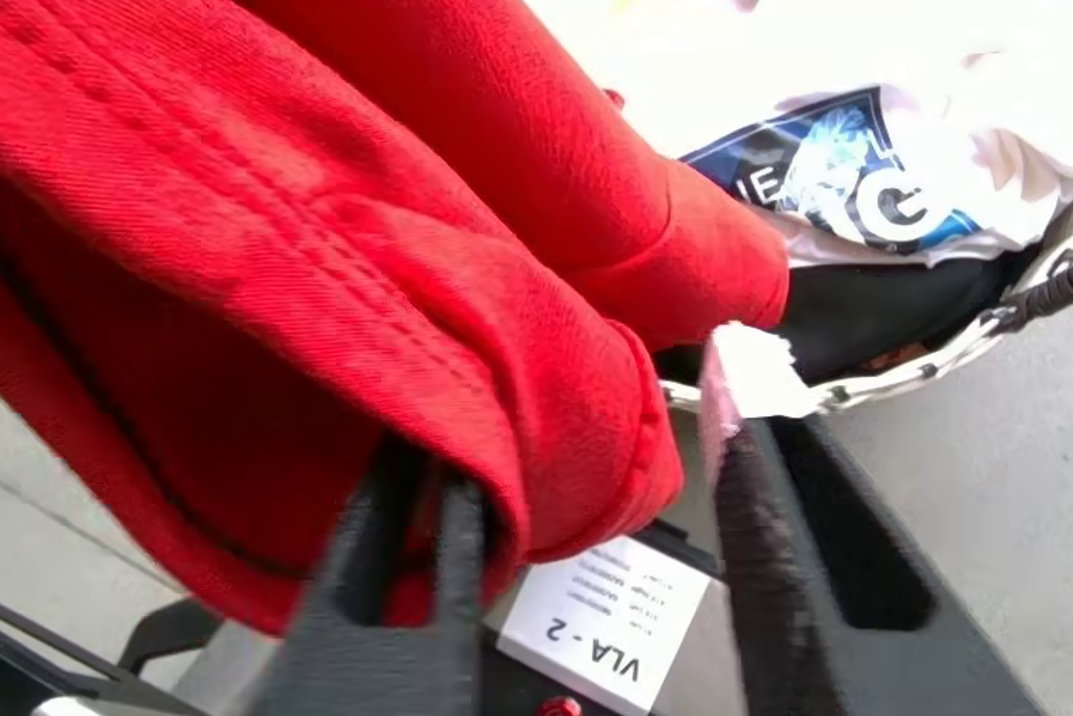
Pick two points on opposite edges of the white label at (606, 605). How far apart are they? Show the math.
True size ≈ 9.8 cm
Edges: (567, 684), (638, 542)
Size in the image = √((638 - 567)² + (684 - 542)²) = 159 px
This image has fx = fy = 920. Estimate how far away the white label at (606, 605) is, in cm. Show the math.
Distance = focal length · true size / size in the image = 920 · 9.8 / 159 = 56.7 cm
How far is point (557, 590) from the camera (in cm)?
56.1
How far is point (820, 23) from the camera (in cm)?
50.5
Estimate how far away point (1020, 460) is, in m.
0.749
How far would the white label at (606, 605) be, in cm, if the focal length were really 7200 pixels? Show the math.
Distance = focal length · true size / size in the image = 7200 · 9.8 / 159 = 443.8 cm
